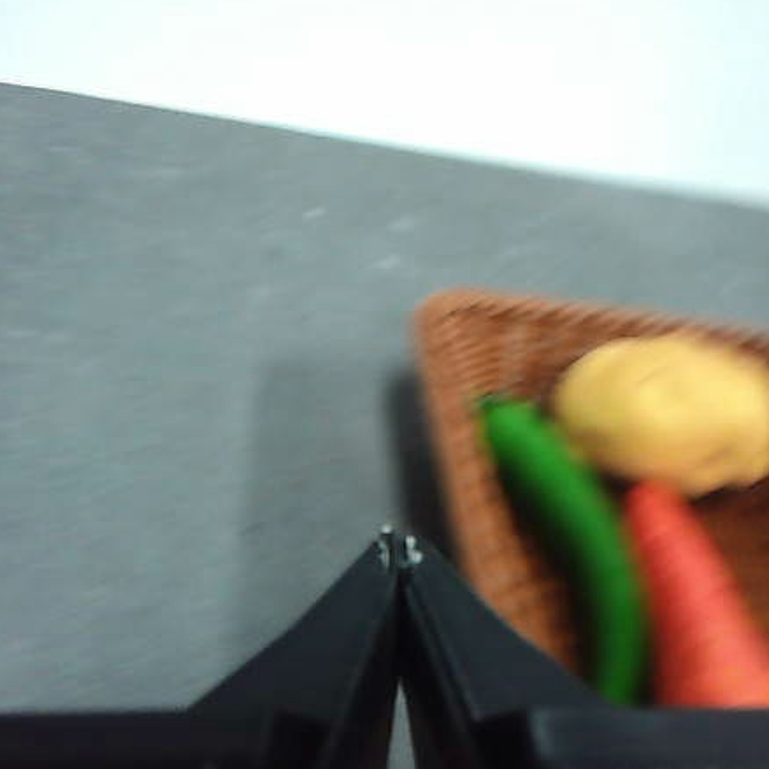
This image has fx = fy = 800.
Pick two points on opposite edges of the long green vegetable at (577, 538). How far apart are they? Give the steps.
Physical size ≈ 12.4 cm
Edge pixels: (516, 399), (645, 691)
Size in the image = √((645 - 516)² + (691 - 399)²) = 319 px
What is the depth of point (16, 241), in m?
0.450
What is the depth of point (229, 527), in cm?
29.9
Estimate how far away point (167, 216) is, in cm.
52.0
